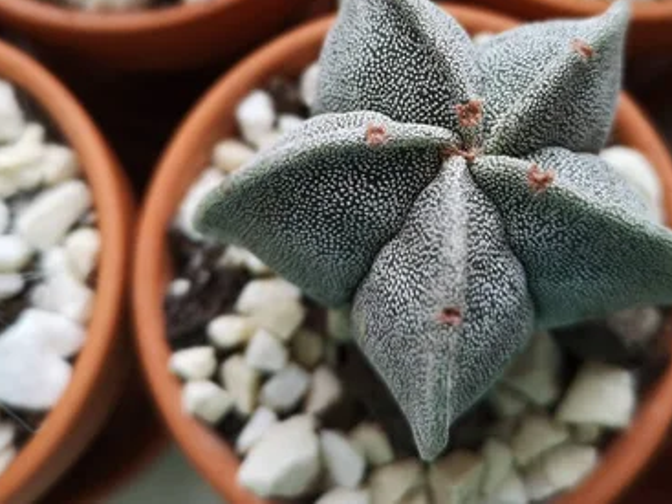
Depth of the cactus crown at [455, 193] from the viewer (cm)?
It's about 13.7 cm away.

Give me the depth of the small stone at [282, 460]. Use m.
Around 0.164 m.

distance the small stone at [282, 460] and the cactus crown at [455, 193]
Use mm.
43 mm

